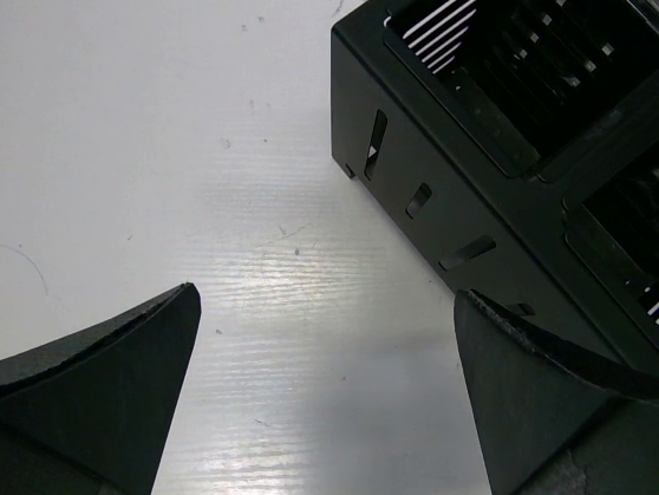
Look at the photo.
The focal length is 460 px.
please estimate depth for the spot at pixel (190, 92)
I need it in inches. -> 11.7 inches
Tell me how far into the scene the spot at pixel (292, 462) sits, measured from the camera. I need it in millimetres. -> 264 millimetres
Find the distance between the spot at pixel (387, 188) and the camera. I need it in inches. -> 9.2 inches
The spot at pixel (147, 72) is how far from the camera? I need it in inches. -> 11.8 inches
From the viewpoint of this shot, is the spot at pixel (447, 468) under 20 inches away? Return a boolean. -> true
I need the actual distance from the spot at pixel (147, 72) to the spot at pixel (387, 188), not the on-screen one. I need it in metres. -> 0.181 metres
